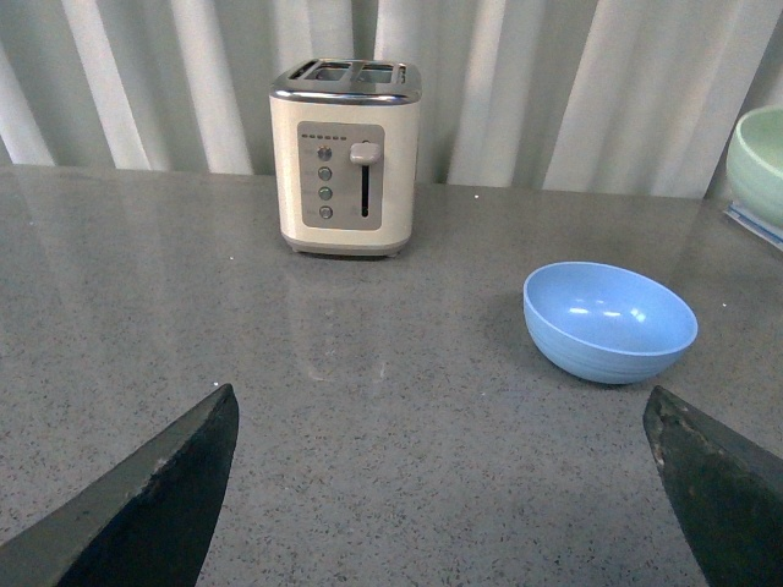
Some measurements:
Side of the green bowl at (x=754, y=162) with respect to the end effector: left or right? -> right
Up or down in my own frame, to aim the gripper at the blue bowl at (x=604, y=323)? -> down
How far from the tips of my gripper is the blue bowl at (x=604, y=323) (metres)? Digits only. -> 0.386
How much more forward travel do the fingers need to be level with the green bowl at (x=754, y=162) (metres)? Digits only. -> 0.261
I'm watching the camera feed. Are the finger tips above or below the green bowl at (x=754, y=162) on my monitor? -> below
